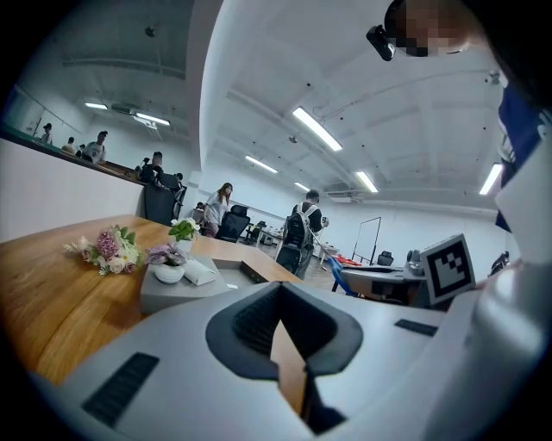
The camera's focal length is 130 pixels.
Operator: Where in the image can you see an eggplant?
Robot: This image doesn't seem to have an eggplant in it.
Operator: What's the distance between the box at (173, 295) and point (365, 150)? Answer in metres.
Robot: As the crow flies, the box at (173, 295) to point (365, 150) is 4.3 m.
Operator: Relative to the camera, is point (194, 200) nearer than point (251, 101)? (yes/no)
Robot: no
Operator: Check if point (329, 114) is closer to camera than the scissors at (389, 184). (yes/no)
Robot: I'd need a view that shows the scissors, and this one doesn't.
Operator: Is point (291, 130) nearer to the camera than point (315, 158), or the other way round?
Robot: In the depth comparison of point (315, 158) and point (291, 130), the closer one is point (291, 130).
